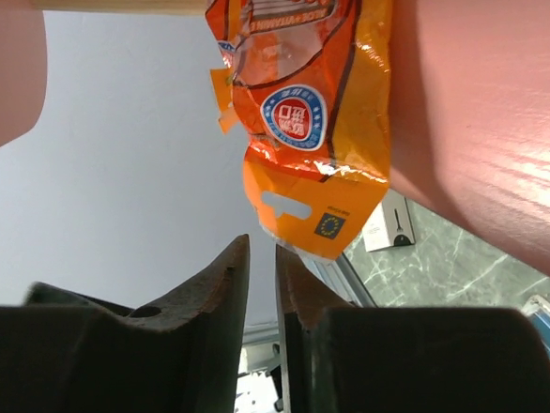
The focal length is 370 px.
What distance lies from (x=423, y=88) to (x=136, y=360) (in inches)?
3.87

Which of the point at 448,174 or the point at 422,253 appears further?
the point at 422,253

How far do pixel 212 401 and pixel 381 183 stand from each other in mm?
73

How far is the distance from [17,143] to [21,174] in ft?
0.15

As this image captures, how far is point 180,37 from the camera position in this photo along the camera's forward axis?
0.48 m

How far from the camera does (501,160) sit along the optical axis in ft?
0.27

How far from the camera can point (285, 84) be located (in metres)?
0.12

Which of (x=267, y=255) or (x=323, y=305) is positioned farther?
(x=267, y=255)

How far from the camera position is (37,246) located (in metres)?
0.58

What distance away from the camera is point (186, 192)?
0.61 metres

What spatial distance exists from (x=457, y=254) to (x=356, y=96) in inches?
12.16

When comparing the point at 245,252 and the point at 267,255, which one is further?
the point at 267,255

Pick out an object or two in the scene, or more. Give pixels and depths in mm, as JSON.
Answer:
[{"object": "hanging orange snack packet", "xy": [296, 116], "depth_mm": 120}]

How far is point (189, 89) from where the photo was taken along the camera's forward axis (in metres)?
0.52

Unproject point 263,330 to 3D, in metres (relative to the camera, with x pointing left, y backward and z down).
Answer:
(0.027, -0.849, 0.284)

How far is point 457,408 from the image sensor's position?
0.03m

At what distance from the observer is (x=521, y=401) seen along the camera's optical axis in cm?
2.9

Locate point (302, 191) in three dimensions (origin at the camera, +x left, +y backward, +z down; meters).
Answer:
(-0.010, -0.128, -0.005)
